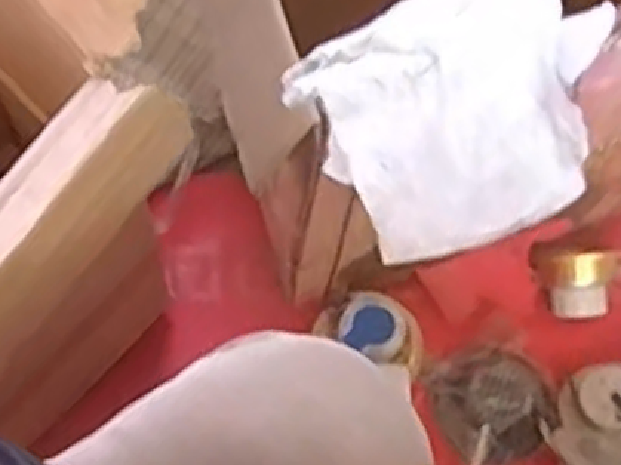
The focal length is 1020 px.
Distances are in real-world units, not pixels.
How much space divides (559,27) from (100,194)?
24.4 centimetres

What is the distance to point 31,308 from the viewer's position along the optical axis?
0.519 metres

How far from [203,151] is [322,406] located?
0.591 meters

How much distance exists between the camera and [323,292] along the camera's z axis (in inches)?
35.57

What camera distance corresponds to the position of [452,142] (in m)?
0.497

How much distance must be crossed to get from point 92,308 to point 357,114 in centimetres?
36.2

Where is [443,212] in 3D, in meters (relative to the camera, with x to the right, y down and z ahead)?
(0.068, -0.010, 0.521)

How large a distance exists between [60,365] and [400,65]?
0.420 metres

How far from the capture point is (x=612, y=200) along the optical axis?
2.870 feet

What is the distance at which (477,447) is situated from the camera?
85.0cm

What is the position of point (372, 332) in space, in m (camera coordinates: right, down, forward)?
(0.052, 0.085, 0.861)

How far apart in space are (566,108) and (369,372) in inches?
7.38

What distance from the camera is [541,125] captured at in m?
0.496

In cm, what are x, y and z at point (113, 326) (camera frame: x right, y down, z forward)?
(-16.0, 7.7, 82.3)

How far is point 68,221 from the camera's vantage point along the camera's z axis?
0.515 metres

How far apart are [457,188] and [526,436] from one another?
432 millimetres

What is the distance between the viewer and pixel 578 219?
2.885ft

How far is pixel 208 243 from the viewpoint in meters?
0.963
